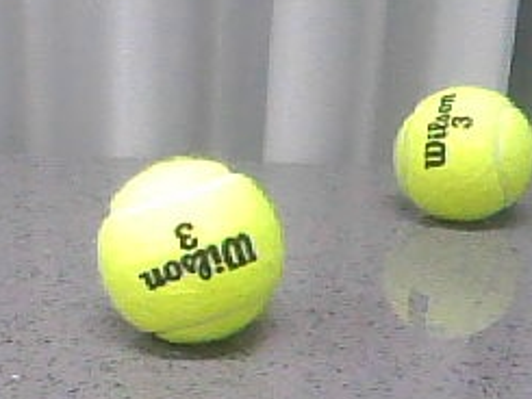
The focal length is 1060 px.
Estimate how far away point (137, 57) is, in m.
0.636
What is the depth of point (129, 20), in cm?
62.9
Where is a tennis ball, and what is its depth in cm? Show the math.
Position in the image: (190, 233)
Edges: (98, 250), (283, 250)
Span in pixels = 283 - 98 = 185 px
True span: about 6.6 cm
Depth = focal length * true span / span in pixels = 1060 * 6.6 / 185 = 37.8 cm
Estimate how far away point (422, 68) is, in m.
0.663
